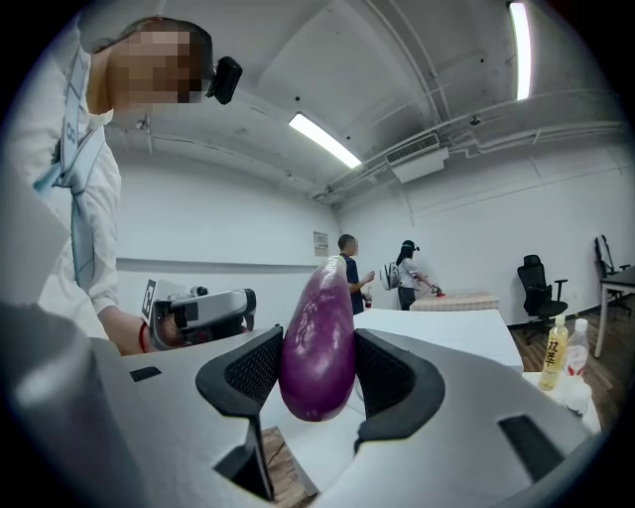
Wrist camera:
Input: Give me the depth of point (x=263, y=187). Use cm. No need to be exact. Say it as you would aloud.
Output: Two hundred fifty-two centimetres
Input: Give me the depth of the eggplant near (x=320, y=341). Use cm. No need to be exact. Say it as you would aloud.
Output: Seven centimetres
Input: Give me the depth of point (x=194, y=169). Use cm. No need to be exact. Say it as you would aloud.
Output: One hundred seventy-five centimetres
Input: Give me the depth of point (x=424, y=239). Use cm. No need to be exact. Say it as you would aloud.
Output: Two hundred thirty-four centimetres
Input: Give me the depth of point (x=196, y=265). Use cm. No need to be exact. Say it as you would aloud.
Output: One hundred seventy-five centimetres
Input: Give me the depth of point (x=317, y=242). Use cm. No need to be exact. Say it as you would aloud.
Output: Three hundred seventeen centimetres
